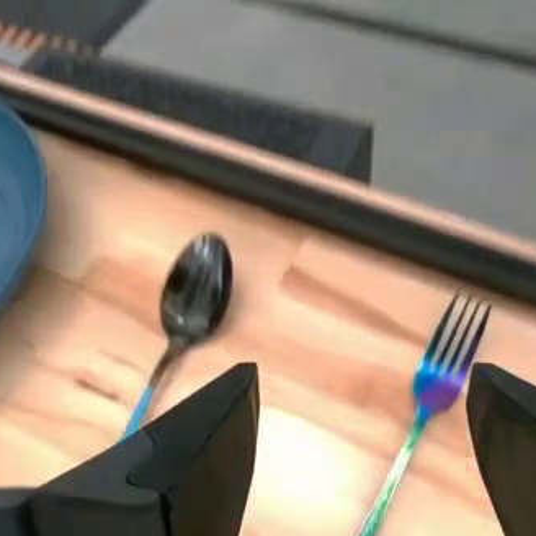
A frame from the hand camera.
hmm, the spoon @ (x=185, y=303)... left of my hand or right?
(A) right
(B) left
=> B
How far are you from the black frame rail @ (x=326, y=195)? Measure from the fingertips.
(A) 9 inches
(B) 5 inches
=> A
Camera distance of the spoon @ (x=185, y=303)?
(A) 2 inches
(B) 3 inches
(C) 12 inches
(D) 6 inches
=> C
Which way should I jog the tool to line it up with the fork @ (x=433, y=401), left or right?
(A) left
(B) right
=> B
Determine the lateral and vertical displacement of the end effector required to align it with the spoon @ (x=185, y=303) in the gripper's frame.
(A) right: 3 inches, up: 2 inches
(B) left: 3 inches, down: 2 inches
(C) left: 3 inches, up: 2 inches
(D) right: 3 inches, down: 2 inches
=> B
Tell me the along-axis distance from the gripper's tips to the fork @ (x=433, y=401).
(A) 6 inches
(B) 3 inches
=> A
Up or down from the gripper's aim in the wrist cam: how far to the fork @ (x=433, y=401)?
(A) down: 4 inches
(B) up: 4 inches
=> A
